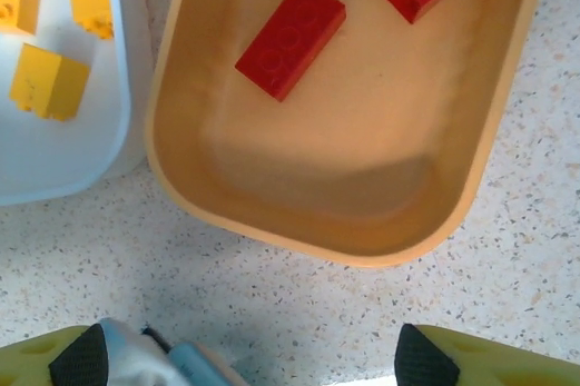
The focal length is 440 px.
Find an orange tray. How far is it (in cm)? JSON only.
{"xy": [357, 172], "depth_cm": 26.3}
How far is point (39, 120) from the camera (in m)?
0.317
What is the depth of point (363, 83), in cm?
26.1
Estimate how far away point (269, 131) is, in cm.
27.5
